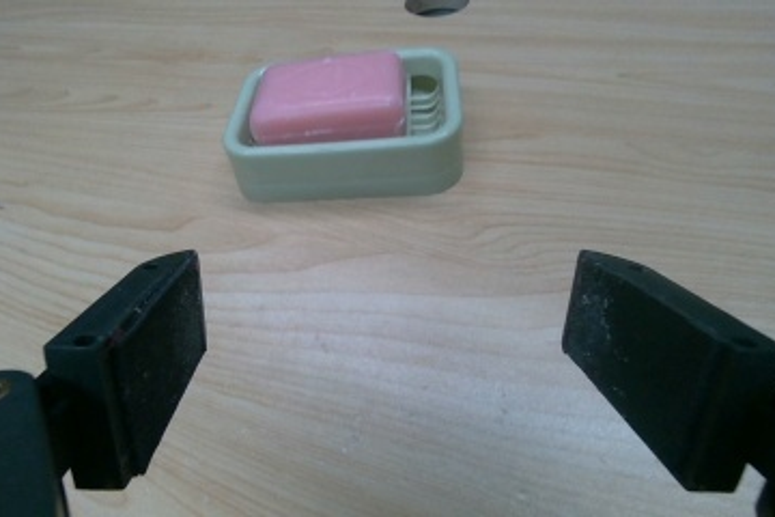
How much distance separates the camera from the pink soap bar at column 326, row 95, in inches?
Approximately 9.1 inches.
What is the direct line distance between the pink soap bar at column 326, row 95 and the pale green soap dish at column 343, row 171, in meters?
About 0.038 meters apart.
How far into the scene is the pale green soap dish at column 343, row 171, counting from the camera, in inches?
Roughly 9.2 inches from the viewpoint.
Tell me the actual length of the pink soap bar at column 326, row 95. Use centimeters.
It's about 7.6 centimeters long.
